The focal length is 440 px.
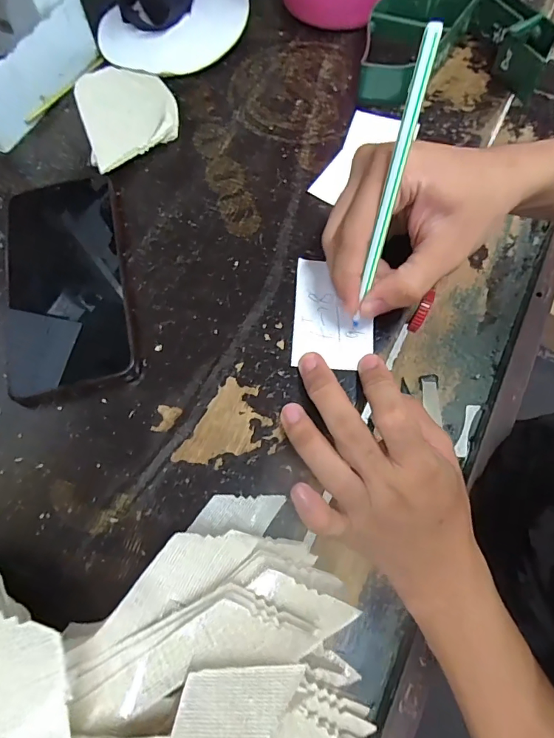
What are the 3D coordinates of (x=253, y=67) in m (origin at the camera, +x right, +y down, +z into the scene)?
(-0.020, -0.260, 0.375)

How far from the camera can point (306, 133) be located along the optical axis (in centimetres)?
34.1

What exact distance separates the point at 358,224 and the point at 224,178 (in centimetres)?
14.3

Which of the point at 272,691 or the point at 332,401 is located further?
the point at 332,401

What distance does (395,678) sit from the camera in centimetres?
46.1

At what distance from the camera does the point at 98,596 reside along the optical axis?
0.21m

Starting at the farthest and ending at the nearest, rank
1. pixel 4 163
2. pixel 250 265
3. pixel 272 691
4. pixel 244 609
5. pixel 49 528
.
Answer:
pixel 4 163
pixel 250 265
pixel 49 528
pixel 244 609
pixel 272 691

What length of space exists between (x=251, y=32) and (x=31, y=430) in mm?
389

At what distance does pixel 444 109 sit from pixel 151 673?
0.40m

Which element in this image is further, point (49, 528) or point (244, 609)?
point (49, 528)

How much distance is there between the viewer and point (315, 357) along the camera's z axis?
0.26 m

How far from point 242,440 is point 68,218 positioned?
33.1 centimetres

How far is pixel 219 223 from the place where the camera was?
0.31m

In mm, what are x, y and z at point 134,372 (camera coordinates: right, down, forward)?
(-87, 2, 264)

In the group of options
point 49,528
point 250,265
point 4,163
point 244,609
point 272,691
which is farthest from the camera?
point 4,163

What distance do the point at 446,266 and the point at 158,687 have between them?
231 mm

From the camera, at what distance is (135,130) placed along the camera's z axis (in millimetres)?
335

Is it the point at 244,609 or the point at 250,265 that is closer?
the point at 244,609

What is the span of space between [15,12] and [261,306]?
1.046 ft

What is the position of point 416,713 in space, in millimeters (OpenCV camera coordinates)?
(135, 335, 430)

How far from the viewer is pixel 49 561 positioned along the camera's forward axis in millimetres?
221

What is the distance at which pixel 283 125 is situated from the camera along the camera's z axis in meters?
0.35

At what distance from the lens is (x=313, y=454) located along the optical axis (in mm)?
229
